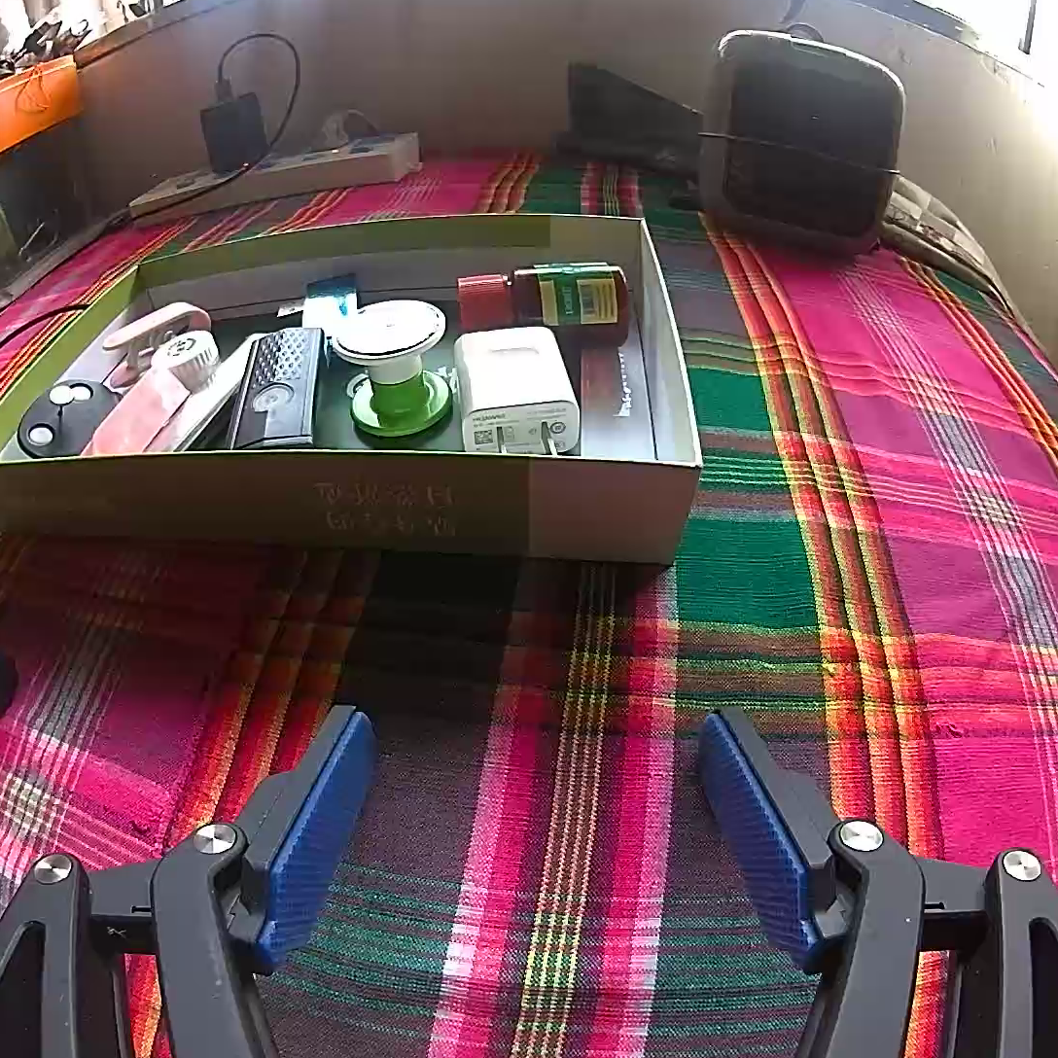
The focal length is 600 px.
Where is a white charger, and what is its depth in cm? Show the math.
Position in the image: (515, 389)
Opposite edges: (460, 397), (571, 386)
Span in pixels = √((571 - 460)² + (397 - 386)²) = 112 px
True span ≈ 3.1 cm
Distance from the camera = focal length · true span / span in pixels = 600 · 3.1 / 112 = 16.6 cm
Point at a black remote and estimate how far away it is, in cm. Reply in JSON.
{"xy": [272, 415], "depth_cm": 15.0}
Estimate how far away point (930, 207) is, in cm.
32.7
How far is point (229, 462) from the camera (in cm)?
12.6
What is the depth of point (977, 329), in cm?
25.5
